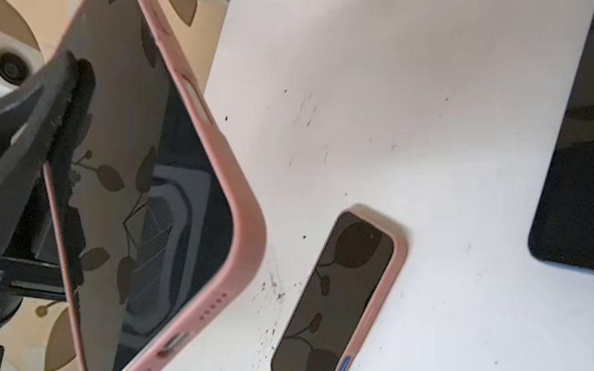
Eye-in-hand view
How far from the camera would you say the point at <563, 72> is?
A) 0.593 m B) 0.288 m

B

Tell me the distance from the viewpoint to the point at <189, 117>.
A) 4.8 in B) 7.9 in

A

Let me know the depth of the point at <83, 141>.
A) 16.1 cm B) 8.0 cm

A

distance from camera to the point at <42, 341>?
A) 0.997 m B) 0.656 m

B

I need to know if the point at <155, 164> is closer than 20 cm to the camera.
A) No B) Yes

B

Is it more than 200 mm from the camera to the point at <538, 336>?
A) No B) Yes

B

